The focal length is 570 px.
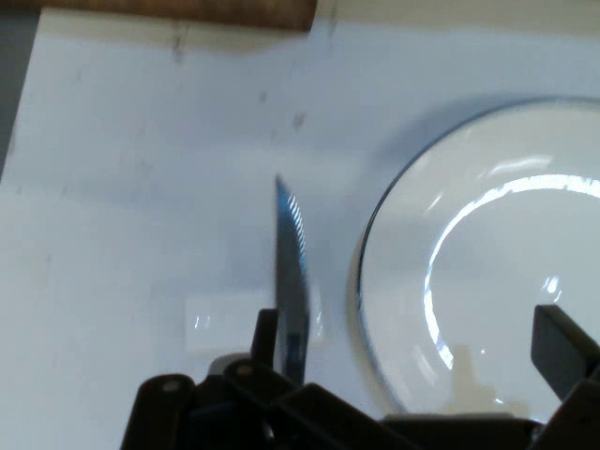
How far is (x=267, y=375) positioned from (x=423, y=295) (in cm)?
17.6

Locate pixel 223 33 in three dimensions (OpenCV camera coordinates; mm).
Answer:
(-48, -120, 356)

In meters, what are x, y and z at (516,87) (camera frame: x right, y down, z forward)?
(0.118, -0.075, 0.313)

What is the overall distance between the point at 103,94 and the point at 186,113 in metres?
0.06

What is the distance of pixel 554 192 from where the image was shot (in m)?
0.29

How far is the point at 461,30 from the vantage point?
32.9 cm

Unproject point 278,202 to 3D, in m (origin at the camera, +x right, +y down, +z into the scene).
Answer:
(-0.012, -0.012, 0.319)

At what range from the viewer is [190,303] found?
0.31 meters

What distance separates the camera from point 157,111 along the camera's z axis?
350 millimetres

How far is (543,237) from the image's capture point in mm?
286

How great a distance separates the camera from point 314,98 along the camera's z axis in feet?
1.09

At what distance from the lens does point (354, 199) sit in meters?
0.31

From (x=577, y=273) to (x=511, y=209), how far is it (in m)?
0.04

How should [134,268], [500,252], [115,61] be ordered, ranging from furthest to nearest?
[115,61] > [134,268] > [500,252]

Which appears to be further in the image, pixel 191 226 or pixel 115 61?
pixel 115 61

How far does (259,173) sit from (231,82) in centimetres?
6.3

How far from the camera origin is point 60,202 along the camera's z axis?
344 millimetres

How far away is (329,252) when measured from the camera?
0.31 meters

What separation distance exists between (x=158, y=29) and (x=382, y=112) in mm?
155

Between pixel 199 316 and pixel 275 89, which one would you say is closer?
pixel 199 316

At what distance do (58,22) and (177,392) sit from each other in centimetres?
33.5

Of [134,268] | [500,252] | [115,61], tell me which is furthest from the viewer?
[115,61]
